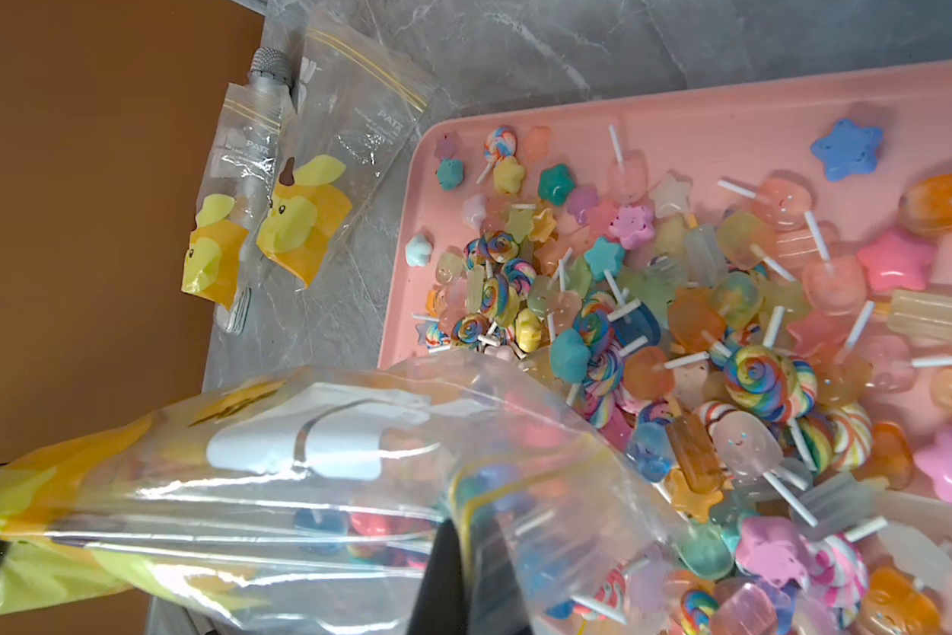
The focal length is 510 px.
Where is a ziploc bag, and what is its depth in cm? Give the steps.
Location: (361, 89)
Edges: (280, 265), (377, 43)
Size in the image = √((377 − 280)² + (265 − 43)²) = 242 px
Real size ≈ 19.8 cm
Depth = focal length × real size / size in the image = 510 × 19.8 / 242 = 41.7 cm
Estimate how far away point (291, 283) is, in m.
0.549
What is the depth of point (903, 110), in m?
0.204
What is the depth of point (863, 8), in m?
0.224
